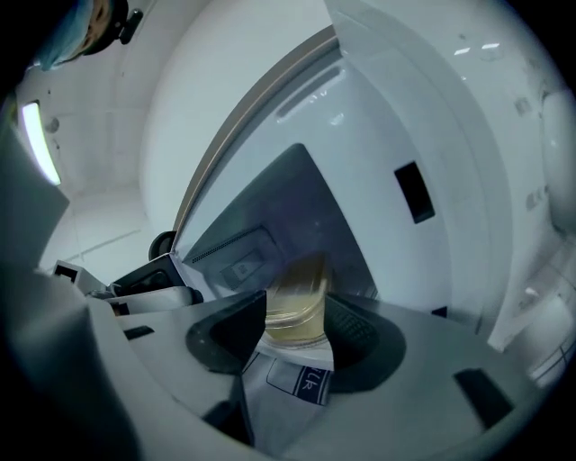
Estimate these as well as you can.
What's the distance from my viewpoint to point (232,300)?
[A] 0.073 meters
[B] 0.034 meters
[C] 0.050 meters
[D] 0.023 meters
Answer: [A] 0.073 meters
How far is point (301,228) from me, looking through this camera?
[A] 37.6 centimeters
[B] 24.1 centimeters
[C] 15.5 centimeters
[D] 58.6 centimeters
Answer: [A] 37.6 centimeters
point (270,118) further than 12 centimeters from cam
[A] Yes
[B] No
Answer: [B] No
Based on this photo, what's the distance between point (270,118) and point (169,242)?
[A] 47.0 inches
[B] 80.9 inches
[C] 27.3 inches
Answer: [C] 27.3 inches
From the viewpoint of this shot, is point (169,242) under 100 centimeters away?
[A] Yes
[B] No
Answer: [A] Yes
